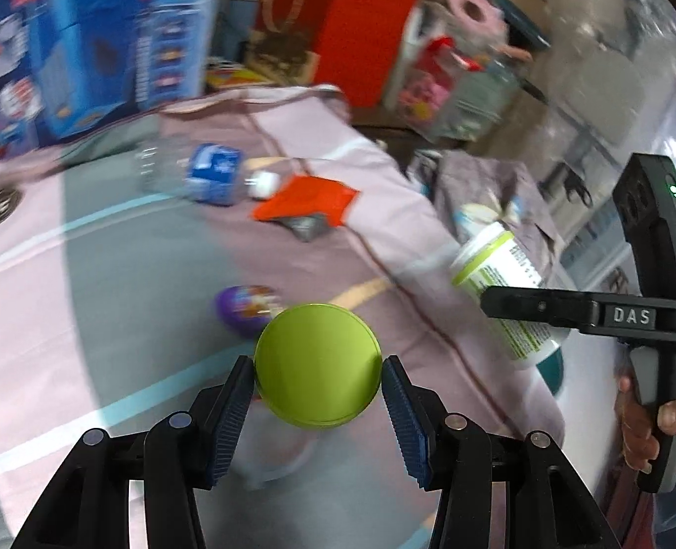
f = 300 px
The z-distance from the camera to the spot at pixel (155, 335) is 0.200 m.
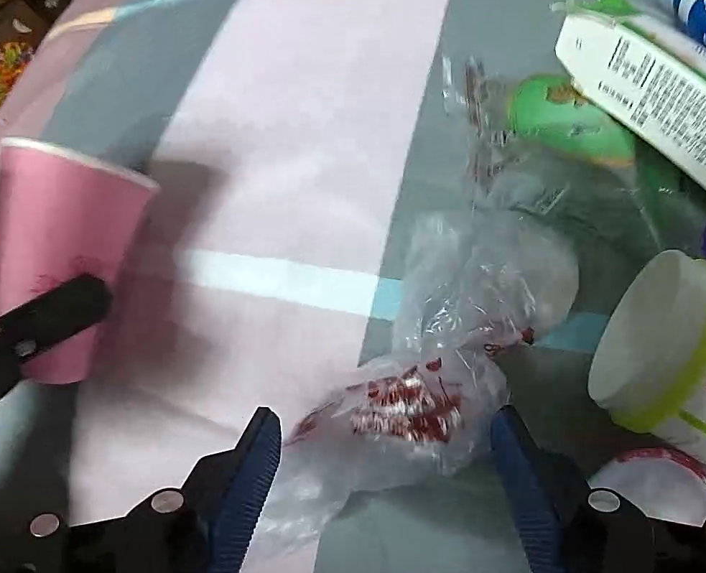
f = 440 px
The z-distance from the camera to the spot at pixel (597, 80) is 0.125 m.
